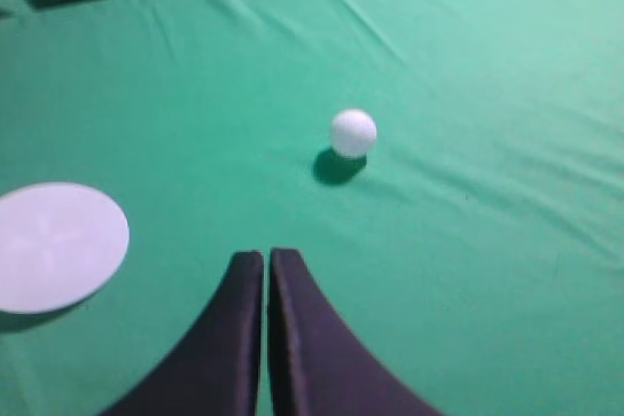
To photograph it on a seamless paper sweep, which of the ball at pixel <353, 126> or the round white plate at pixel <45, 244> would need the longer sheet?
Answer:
the round white plate
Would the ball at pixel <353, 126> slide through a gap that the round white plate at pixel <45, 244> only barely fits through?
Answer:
yes
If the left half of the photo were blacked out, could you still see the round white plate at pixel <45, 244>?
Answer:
no
